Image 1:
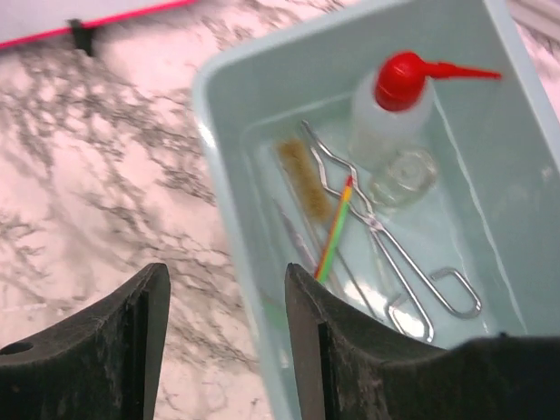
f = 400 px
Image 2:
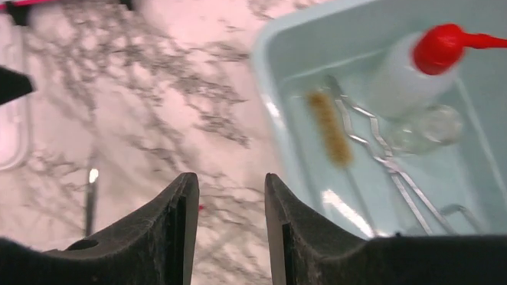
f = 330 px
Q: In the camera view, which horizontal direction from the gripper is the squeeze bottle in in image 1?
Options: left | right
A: right
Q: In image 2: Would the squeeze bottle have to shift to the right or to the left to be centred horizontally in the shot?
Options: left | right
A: left
